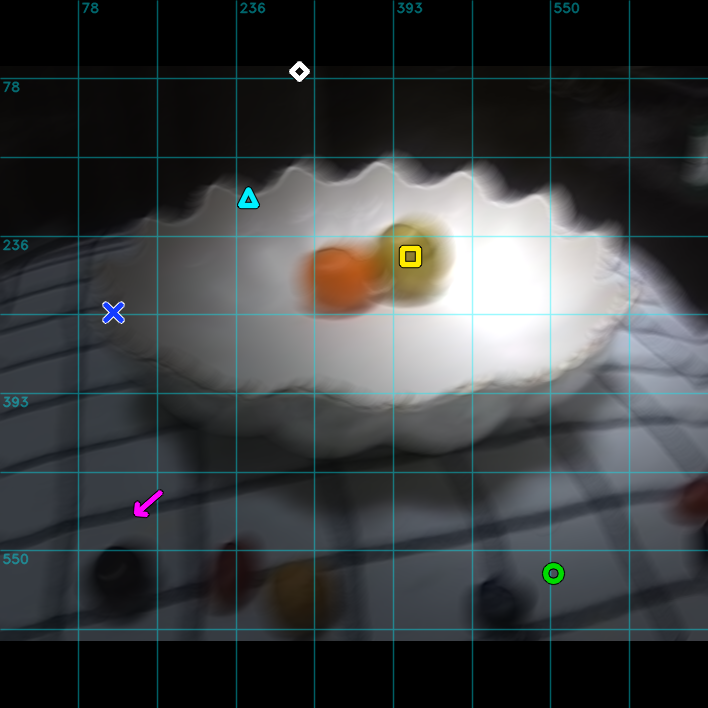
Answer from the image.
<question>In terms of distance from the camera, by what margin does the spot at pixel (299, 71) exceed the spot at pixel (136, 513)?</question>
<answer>Roughly 24.8 in farther from the camera.</answer>
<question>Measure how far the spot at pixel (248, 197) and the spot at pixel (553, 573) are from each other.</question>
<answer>I get 12.5 in.</answer>
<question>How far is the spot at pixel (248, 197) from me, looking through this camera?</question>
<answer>About 17.3 in from the camera.</answer>
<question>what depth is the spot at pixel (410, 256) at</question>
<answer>Around 15.5 in.</answer>
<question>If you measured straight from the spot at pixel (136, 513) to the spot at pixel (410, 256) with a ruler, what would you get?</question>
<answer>roughly 8.7 in</answer>
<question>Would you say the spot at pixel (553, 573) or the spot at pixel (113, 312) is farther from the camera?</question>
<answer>The spot at pixel (113, 312) is deeper.</answer>
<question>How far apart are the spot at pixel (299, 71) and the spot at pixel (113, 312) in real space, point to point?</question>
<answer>Around 28.4 in.</answer>
